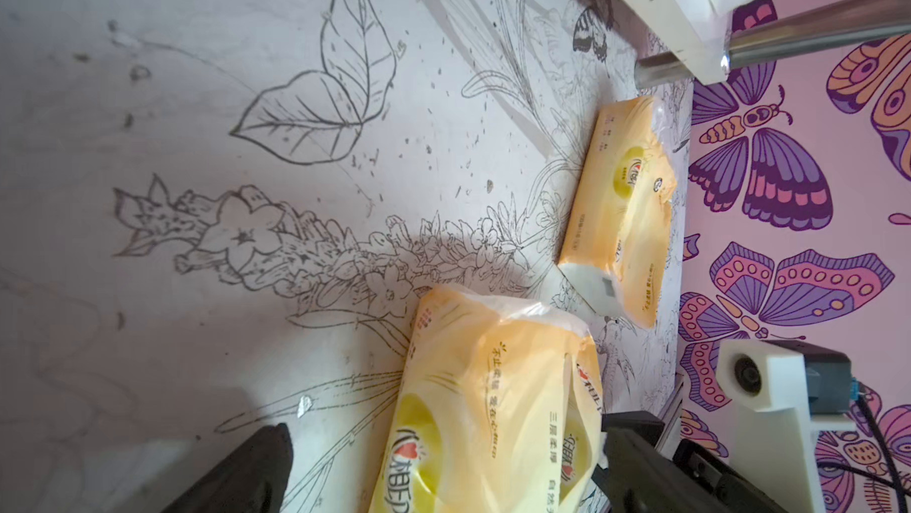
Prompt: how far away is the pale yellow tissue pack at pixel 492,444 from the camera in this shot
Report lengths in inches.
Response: The camera's distance to the pale yellow tissue pack at pixel 492,444 comes out to 4.1in.

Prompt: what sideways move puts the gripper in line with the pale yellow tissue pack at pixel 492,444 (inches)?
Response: With respect to the gripper tips, the lateral displacement of the pale yellow tissue pack at pixel 492,444 is 0.5in right.

